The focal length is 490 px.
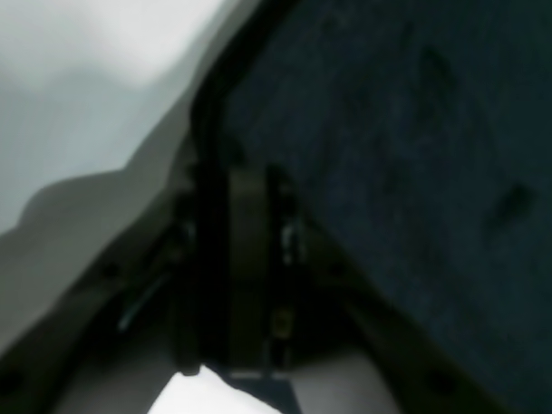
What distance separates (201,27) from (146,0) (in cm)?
1.6

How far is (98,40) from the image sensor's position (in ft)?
0.39

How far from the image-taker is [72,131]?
116 millimetres

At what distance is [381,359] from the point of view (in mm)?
68

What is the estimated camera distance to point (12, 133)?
4.27 inches

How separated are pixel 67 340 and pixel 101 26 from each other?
84mm

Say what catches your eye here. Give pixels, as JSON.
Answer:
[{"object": "black cloth", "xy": [498, 142]}]

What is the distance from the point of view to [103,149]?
12.1 centimetres

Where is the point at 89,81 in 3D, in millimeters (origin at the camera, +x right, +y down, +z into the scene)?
(-47, -31, 118)

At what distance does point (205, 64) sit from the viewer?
130mm

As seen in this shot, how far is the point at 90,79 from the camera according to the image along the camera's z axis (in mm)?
118

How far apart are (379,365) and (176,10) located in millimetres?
105

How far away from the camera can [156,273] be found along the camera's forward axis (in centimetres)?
8.4

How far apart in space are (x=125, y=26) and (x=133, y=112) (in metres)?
0.02

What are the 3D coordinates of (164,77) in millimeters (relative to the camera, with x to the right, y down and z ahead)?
(-30, -34, 128)
